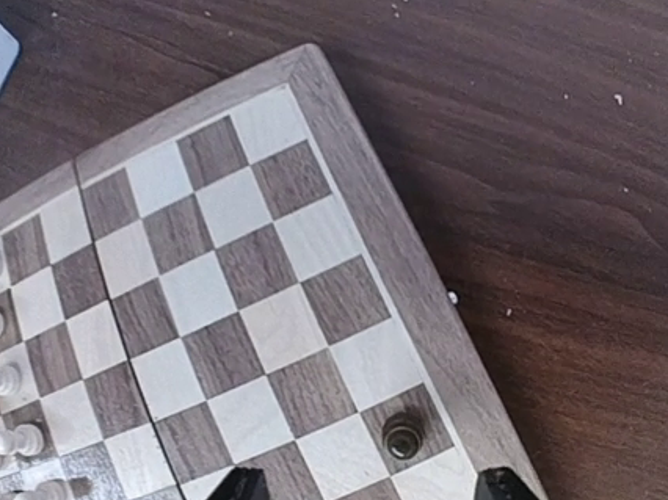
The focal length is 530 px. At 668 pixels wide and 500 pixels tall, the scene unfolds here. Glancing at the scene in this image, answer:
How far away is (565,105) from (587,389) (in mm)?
149

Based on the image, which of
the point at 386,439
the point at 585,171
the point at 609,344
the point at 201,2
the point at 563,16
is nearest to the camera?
the point at 386,439

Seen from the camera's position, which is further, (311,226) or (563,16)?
(563,16)

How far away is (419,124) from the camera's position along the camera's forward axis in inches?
10.54

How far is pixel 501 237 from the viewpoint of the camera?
25.0 centimetres

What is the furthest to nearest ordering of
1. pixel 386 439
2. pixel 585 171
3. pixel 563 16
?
1. pixel 563 16
2. pixel 585 171
3. pixel 386 439

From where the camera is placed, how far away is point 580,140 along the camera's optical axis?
256 mm

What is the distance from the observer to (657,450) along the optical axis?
0.216 metres

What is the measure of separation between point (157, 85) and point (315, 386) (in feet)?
0.642

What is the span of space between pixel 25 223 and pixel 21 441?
0.373 feet

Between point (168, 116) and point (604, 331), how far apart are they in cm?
24.2

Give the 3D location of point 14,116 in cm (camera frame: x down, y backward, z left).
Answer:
(-8.5, -30.4, 21.4)

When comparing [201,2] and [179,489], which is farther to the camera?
[201,2]

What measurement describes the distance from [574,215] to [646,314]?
2.47 inches

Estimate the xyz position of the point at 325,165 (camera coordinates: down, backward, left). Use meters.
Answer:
(-0.039, -0.242, 0.004)

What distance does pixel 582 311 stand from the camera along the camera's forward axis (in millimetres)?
237

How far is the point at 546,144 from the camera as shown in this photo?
0.257 m

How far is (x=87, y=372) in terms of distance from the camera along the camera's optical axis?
0.766 feet

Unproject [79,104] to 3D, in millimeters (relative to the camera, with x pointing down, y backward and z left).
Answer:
(-88, -299, 160)

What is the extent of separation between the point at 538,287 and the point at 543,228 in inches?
1.18

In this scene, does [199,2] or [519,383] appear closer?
[519,383]

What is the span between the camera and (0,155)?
29.9cm

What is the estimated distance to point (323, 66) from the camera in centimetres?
25.4
